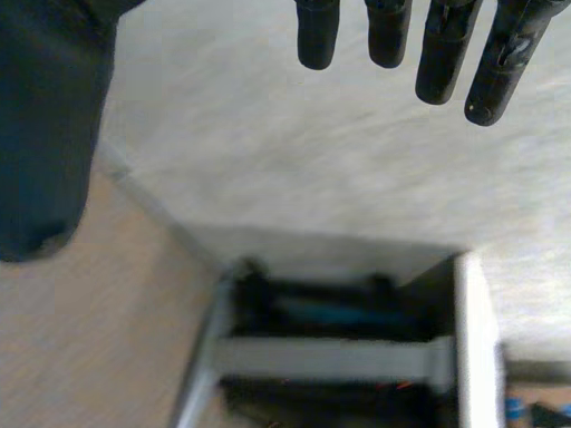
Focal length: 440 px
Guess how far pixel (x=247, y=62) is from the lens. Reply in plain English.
Maybe 76.7 centimeters.
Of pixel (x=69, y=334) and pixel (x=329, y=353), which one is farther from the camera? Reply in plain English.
Pixel (x=329, y=353).
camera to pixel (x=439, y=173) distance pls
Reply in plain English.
About 87.3 centimeters.
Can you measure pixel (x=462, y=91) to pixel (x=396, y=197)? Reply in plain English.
It comes to 30.2 centimeters.
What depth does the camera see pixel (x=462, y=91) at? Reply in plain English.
Pixel (x=462, y=91) sits about 70.9 centimeters away.
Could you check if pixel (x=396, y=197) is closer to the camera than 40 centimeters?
no
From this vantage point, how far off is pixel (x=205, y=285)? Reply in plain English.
Maybe 132.8 centimeters.
